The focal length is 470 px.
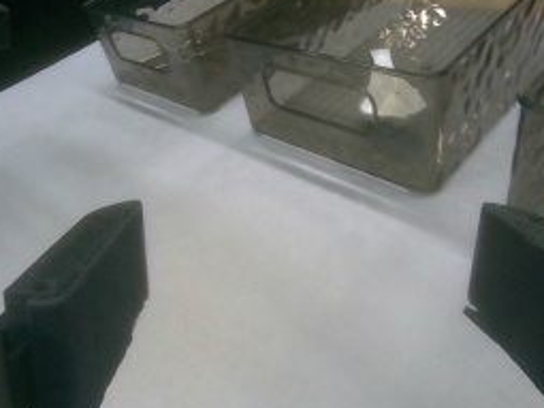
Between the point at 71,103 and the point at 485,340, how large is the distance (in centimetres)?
41.5

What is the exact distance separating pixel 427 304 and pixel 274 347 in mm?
74

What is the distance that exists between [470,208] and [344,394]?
0.124 m

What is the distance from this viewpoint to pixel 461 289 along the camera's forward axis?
8.59 inches

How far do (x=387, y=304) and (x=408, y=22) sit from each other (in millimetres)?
311

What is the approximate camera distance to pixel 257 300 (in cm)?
23.6

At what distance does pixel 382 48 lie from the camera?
1.319ft

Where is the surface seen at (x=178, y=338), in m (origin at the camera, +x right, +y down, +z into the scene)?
(-0.046, 0.066, 0.229)

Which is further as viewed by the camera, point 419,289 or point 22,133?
point 22,133

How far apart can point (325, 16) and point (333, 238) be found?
0.202 metres

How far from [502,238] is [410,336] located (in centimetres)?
13.0

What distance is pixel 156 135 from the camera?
376 mm

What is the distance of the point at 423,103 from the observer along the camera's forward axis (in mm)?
224

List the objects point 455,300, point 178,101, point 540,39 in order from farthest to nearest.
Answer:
point 178,101, point 540,39, point 455,300

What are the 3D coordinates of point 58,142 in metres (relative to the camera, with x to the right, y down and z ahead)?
(-0.186, -0.054, 0.400)

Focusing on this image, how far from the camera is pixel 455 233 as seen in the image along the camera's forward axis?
0.793ft

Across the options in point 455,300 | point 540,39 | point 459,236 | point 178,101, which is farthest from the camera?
point 178,101

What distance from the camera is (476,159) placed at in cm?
28.0

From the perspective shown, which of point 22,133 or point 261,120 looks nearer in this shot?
point 261,120

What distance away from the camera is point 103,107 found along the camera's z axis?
1.413 ft

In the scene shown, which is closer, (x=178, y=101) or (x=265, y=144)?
(x=265, y=144)

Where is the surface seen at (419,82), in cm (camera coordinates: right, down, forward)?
(6.9, -5.7, 21.7)

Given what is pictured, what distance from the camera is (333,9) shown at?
372 millimetres
